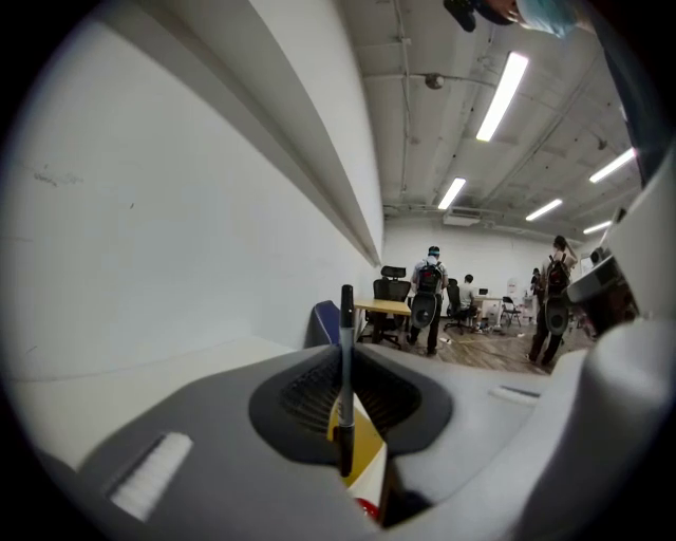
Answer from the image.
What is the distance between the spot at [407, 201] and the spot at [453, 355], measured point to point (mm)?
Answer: roughly 3683 millimetres
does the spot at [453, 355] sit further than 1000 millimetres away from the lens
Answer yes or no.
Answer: yes
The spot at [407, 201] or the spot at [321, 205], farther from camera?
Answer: the spot at [407, 201]
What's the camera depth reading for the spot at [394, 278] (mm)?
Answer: It's 2020 millimetres away.
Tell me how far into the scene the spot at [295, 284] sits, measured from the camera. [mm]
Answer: Its depth is about 673 millimetres.
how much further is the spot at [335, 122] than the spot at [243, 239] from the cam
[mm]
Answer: I'd say 130 millimetres.
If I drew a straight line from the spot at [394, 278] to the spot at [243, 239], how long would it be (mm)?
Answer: Just about 1903 millimetres.
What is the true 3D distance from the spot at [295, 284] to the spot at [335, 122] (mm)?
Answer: Roughly 726 millimetres.
